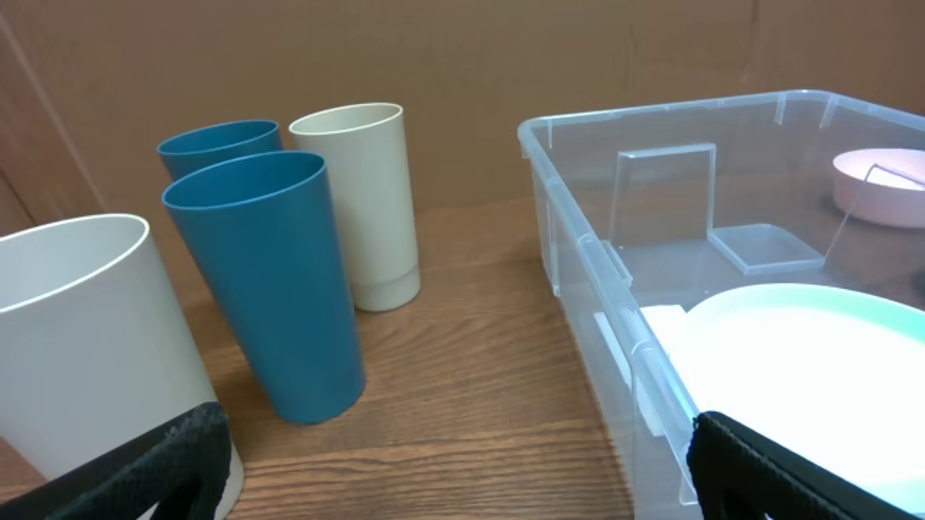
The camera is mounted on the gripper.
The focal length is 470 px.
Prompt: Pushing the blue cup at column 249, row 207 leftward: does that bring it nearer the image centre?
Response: no

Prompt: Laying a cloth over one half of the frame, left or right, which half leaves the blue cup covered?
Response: left

